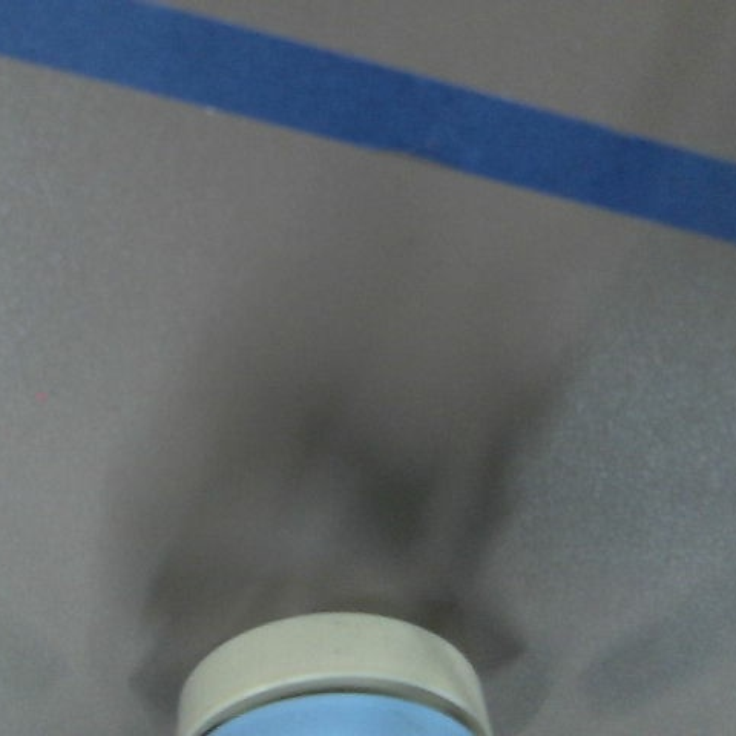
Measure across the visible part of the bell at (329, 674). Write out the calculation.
True size ~ 6.0 cm
Endpoints: (190, 674), (476, 674)
Size in pixels = 476 - 190 = 286 px
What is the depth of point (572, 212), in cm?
10.8
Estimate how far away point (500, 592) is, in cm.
15.5
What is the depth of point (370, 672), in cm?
13.3
